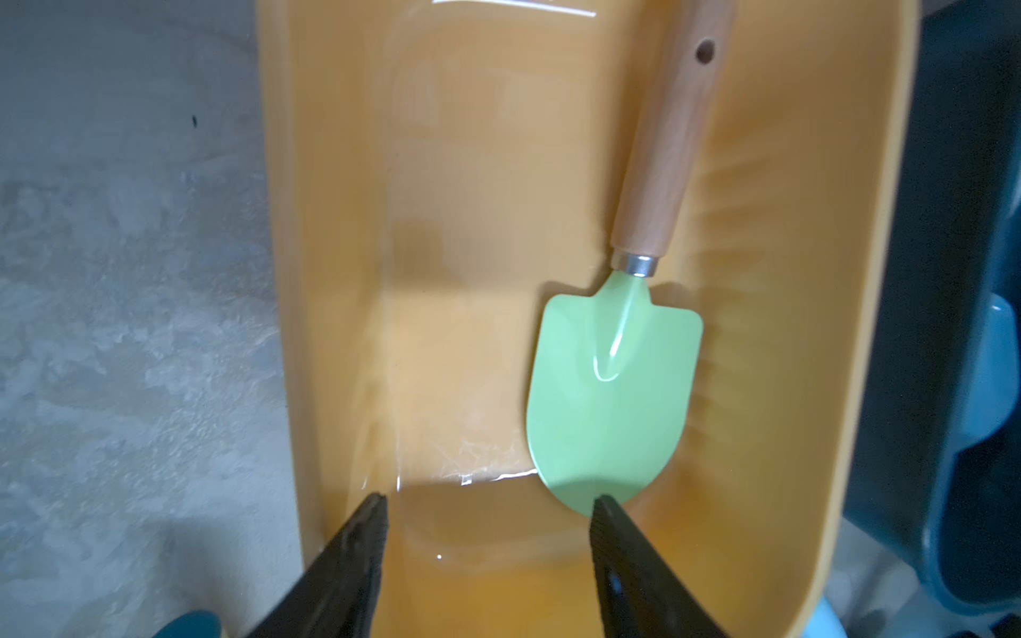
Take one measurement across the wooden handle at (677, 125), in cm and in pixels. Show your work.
Real size ≈ 2.2 cm
Opposite edges: (640, 116), (701, 132)
Size in pixels = √((701 - 640)² + (132 - 116)²) = 63 px
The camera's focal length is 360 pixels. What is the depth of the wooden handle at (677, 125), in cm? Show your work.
Distance from the camera = focal length · real size / size in pixels = 360 · 2.2 / 63 = 12.6 cm
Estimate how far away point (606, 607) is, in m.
0.09
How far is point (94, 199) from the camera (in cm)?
11.7
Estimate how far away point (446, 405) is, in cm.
14.4
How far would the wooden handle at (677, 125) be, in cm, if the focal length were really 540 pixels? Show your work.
Distance from the camera = focal length · real size / size in pixels = 540 · 2.2 / 63 = 18.9 cm
